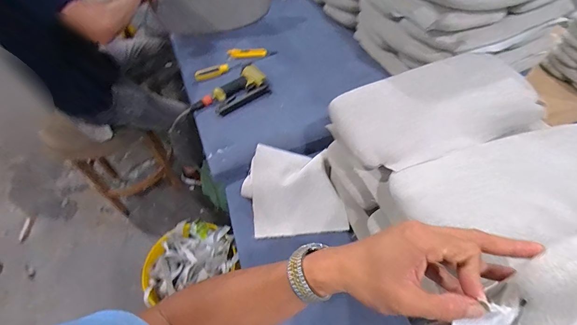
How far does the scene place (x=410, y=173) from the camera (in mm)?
556

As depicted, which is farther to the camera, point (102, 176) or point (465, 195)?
point (102, 176)

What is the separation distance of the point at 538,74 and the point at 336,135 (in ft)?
6.740

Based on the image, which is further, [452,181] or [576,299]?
[452,181]

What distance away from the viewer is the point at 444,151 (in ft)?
1.988

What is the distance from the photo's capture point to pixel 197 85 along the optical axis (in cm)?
108.4

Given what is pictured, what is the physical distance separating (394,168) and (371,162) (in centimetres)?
4.4

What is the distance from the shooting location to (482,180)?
0.547 meters

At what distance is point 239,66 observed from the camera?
3.528 ft

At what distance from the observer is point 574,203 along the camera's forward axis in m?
0.503

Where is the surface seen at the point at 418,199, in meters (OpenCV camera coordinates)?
(0.217, 0.061, 0.524)

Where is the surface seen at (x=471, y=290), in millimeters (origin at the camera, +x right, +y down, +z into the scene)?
(145, 101, 249)

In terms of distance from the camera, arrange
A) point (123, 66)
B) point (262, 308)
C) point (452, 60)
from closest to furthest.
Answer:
point (262, 308) < point (452, 60) < point (123, 66)

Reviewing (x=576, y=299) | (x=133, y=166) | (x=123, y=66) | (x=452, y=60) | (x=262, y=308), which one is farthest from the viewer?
(x=133, y=166)

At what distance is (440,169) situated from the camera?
564 millimetres

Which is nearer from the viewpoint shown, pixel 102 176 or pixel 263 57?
pixel 263 57

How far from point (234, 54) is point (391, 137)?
0.744 metres

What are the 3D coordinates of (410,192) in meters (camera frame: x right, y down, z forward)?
(0.207, 0.051, 0.532)

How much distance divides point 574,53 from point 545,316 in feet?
7.591

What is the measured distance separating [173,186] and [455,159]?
1603 millimetres

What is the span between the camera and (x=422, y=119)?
0.645 meters

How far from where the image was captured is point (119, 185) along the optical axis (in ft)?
6.659

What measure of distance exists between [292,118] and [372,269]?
749 millimetres
